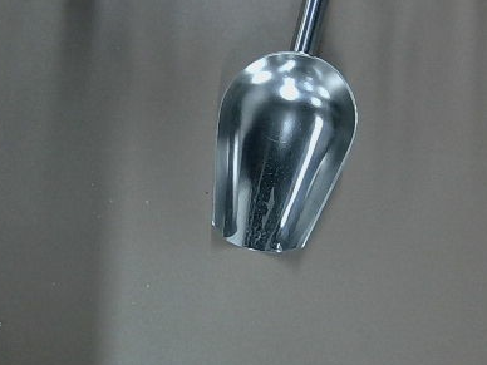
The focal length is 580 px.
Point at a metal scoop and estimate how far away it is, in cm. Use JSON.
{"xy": [286, 114], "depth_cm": 42.0}
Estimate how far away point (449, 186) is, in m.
0.45
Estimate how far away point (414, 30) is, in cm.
45.8
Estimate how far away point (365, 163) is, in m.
0.45
